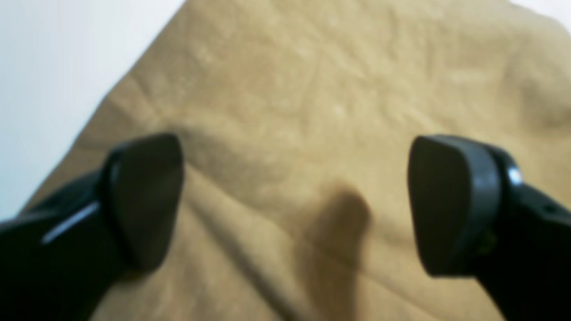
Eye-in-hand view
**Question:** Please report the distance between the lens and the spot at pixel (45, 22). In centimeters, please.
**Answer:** 11.5 centimeters

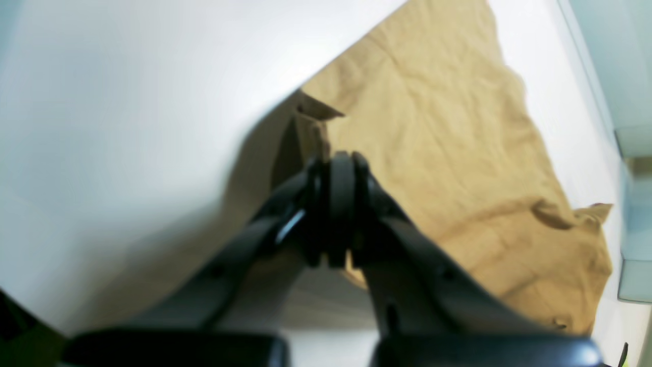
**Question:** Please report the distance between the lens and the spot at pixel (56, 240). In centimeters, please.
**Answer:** 12.2 centimeters

